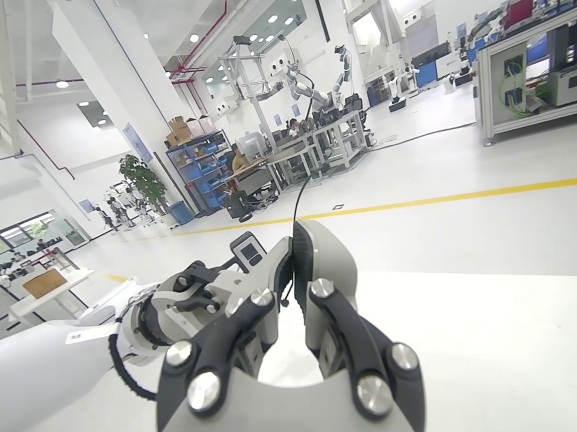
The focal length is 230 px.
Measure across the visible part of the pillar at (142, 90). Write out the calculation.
Real span: about 135.5 cm
Endpoints: (108, 114), (165, 75)
Span in pixels = sqrt((165 - 108)^2 + (114 - 75)^2) = 69 px
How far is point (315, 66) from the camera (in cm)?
520.5
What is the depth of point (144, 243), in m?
5.204
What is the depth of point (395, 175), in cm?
281.1
